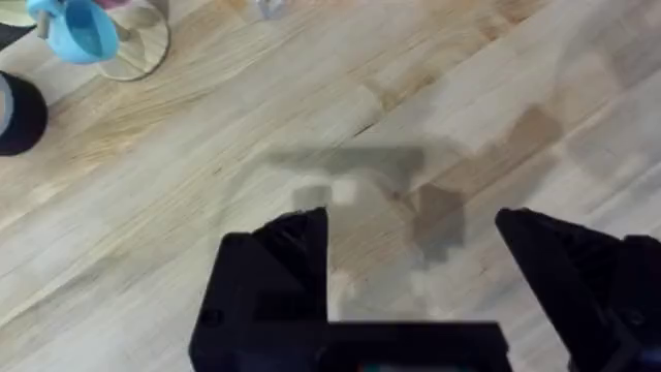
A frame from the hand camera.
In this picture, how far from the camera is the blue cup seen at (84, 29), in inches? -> Roughly 13.5 in
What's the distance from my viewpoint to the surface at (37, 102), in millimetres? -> Roughly 429 mm
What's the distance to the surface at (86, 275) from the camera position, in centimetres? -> Roughly 42.9 cm
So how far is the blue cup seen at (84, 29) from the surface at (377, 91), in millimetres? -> Roughly 298 mm
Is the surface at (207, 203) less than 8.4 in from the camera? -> No
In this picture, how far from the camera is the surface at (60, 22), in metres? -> Roughly 0.321 m
